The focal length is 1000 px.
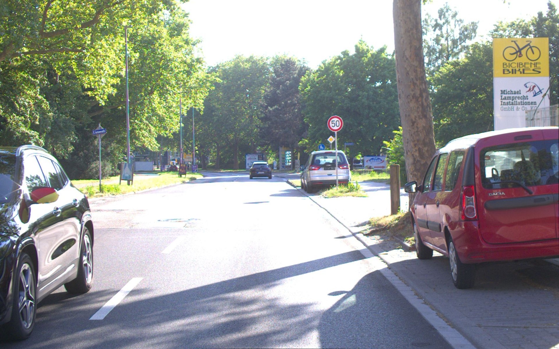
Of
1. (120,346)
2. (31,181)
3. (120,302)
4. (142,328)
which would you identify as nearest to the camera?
(120,346)

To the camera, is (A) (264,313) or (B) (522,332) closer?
(B) (522,332)

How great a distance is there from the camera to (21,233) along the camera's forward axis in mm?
8041

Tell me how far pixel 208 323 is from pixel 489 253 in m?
3.03

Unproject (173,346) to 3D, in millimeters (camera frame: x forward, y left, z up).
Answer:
(7717, 809, -1352)

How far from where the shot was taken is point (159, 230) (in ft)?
63.3

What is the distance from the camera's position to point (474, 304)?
970cm

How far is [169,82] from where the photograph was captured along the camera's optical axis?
71136mm

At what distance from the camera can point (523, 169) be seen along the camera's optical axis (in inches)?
471

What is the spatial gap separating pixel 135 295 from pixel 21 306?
2.66 meters

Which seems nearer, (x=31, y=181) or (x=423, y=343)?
(x=423, y=343)

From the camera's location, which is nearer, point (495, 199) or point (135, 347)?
point (135, 347)

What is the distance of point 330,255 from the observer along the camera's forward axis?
1449 centimetres

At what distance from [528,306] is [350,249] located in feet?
20.1

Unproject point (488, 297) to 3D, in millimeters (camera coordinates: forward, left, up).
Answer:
(10129, -2147, -1272)

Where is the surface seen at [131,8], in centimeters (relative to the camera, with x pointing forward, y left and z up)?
(4423, 647, 715)

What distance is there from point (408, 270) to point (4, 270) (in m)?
6.10

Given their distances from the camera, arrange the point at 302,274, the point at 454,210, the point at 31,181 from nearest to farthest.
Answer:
the point at 31,181
the point at 454,210
the point at 302,274

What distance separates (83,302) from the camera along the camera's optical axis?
10129 millimetres

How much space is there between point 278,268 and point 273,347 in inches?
207

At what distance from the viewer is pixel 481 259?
10.1 m

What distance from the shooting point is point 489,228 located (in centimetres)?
1003

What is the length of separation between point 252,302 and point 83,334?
2.27 meters
